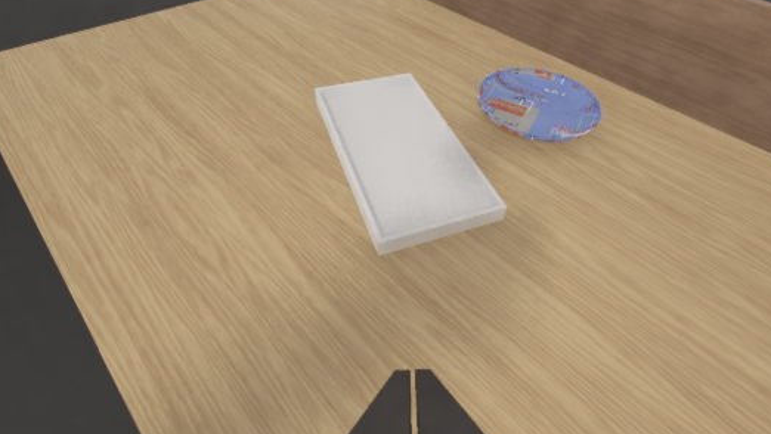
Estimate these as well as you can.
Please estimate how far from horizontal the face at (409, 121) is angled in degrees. 0°.
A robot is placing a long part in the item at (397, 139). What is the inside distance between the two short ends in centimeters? 24.9 cm.
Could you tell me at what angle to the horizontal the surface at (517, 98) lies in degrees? 0°.
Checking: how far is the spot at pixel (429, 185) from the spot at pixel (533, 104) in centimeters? 21.8 cm.
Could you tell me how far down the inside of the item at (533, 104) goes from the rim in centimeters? 1.6 cm.
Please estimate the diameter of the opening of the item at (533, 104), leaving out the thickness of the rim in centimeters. 15.4 cm.
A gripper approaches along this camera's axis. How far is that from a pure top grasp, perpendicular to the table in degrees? 40°.
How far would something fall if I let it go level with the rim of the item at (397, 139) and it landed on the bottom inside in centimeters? 1.4 cm.
